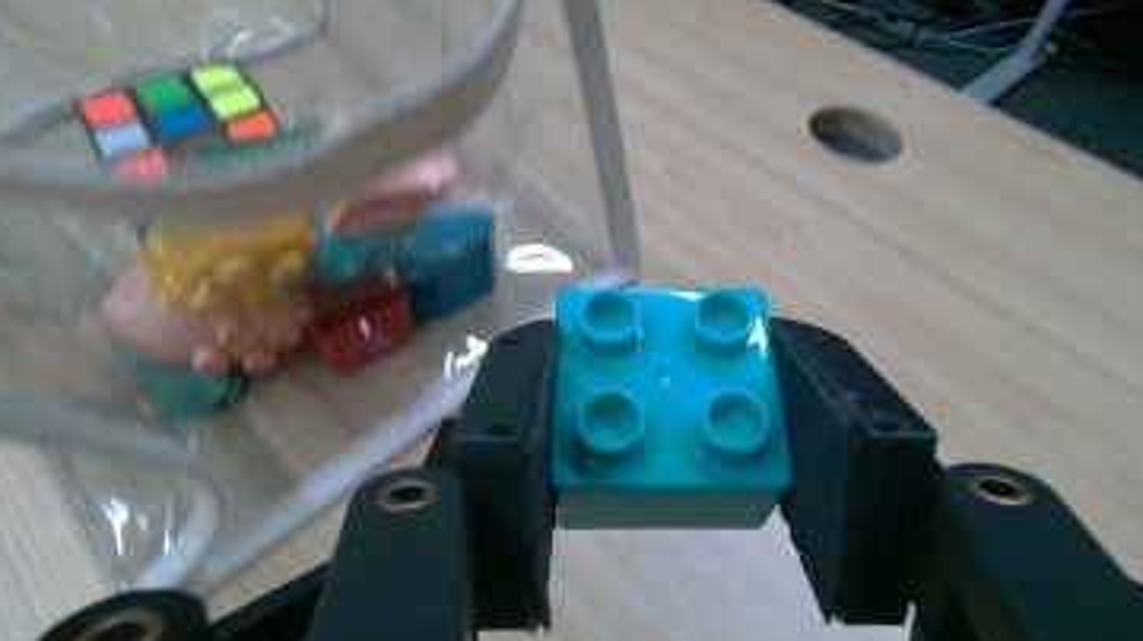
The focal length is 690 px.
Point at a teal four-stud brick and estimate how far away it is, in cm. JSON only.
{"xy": [665, 391], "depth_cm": 9.4}
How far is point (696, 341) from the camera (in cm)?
9.7
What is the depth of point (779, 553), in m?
0.215
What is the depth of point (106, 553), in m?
0.198
